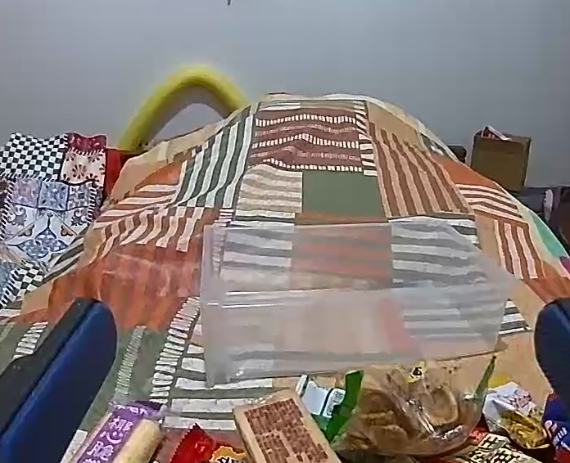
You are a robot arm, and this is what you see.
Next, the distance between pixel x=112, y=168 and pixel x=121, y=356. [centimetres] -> Just about 77.6 cm.
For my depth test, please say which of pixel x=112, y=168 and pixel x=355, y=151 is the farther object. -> Pixel x=112, y=168, by depth.
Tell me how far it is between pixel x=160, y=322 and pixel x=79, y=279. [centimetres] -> That's roughly 14.4 cm.
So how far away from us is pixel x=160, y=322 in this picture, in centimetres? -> It's 44.1 cm away.
